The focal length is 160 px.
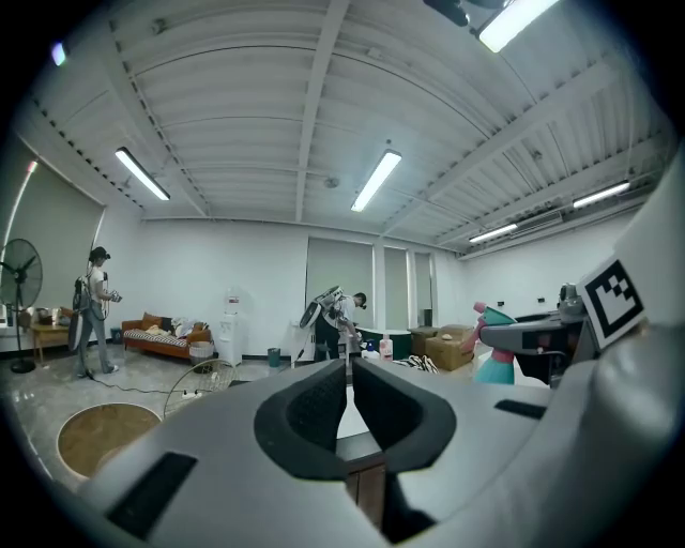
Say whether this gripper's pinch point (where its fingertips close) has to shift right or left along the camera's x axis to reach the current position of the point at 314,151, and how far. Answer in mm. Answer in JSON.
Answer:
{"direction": "left", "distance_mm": 376}

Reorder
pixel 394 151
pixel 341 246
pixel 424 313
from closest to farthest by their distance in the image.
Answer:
1. pixel 394 151
2. pixel 341 246
3. pixel 424 313

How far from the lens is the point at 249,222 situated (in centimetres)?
292.3

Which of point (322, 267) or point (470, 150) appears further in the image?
point (322, 267)

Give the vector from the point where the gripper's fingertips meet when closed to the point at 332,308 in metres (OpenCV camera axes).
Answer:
(-0.191, 0.427, 2.220)

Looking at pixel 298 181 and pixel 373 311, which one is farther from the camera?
pixel 373 311

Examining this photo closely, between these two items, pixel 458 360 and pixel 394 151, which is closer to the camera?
pixel 394 151

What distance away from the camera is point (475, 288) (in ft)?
13.285

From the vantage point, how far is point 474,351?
2.393m

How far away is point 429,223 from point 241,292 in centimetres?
409.3

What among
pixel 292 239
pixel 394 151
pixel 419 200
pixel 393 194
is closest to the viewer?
pixel 394 151

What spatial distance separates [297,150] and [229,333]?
9.241 feet

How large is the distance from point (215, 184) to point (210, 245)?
1.227 metres

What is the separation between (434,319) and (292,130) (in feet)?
15.867

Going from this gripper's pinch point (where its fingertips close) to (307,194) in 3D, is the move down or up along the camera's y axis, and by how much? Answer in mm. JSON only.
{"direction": "up", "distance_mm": 1425}

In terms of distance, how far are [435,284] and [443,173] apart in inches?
115.72

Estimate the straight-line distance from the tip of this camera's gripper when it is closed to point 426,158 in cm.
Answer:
241.1

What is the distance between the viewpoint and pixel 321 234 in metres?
3.367

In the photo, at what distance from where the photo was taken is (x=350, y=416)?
471mm

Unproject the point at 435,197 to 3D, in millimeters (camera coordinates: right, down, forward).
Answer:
(1390, -1216, 2156)

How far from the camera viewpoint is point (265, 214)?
9.448ft

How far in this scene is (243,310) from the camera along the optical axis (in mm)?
2608

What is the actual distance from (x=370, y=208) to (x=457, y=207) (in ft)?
5.529

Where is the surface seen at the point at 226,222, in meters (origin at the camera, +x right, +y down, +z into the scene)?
(-2.415, -1.105, 2.770)

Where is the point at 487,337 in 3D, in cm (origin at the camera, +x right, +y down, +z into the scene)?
(17.4, 7.5, 15.2)

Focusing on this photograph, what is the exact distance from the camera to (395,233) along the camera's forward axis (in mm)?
3647

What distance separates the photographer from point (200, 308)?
2.393 meters
